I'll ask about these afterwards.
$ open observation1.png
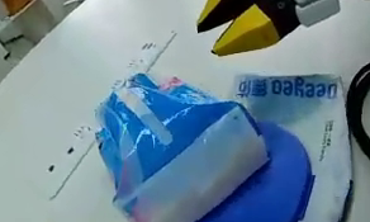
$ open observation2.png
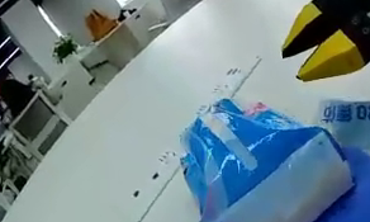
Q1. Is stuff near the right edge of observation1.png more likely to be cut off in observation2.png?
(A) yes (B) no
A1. A

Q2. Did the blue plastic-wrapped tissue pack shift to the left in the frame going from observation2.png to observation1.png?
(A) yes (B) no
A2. A

